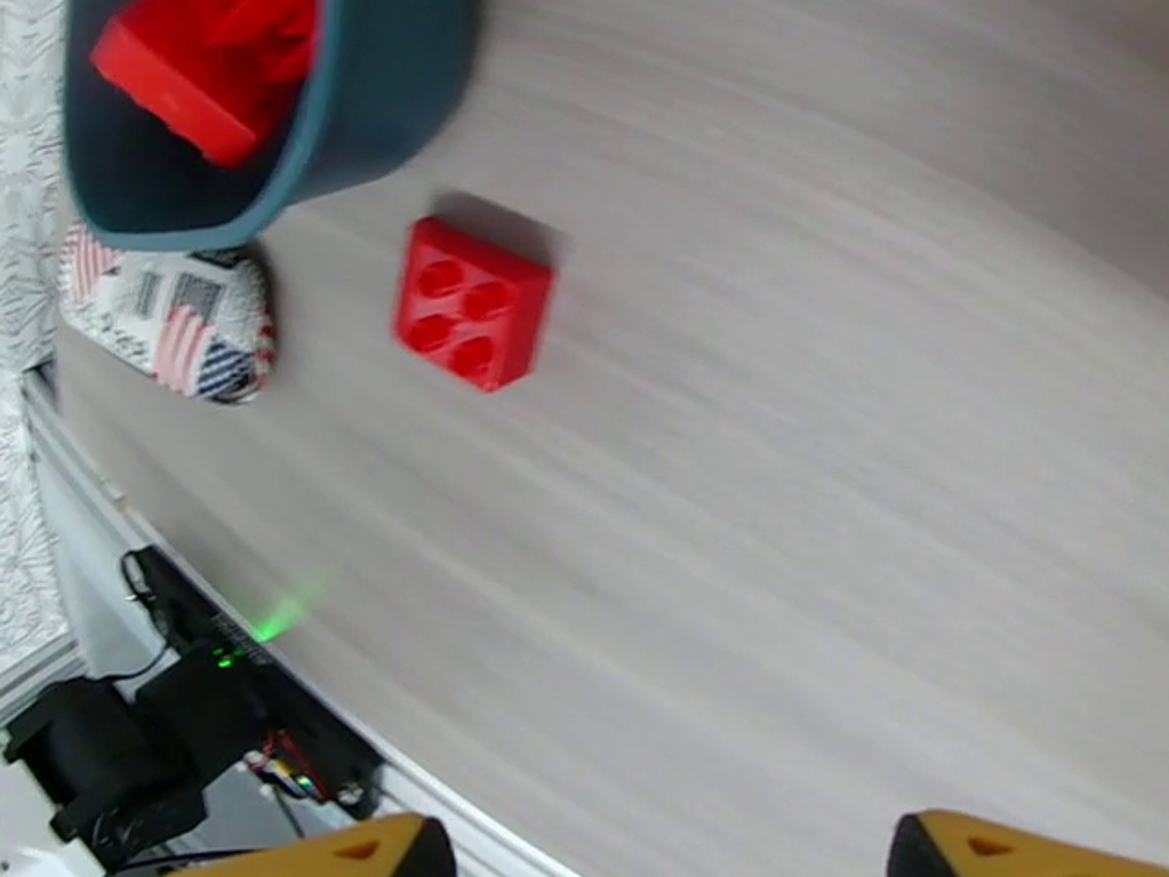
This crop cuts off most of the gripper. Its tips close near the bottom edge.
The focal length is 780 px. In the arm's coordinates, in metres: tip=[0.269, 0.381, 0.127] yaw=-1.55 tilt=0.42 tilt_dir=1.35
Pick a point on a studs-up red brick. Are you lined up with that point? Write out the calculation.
Studs-up red brick: at (471, 300)
Going straight down, the gripper lands at: (876, 514)
Gap right in the image ≈ -0.099 m
Gap up in the image ≈ 0.050 m
Image right, in the arm's axes = (cos(yaw), sin(yaw)) = (cos(-1.55), sin(-1.55)) = (0.021, -1.000)
Image up, in the arm's axes = (-sin(yaw), cos(yaw)) = (1.000, 0.021)
Move = gap right × image right + gap up × image up = -0.099 × (0.021, -1.000) + 0.050 × (1.000, 0.021) = (0.048, 0.100) m
Target = tip + move = (0.269, 0.381) + (0.048, 0.100) = (0.317, 0.481) m
Length of the move = √(0.048² + 0.100²) = 0.111 m
Lined up (within 0.02 m)? 0.111 ≥ 0.02, so no
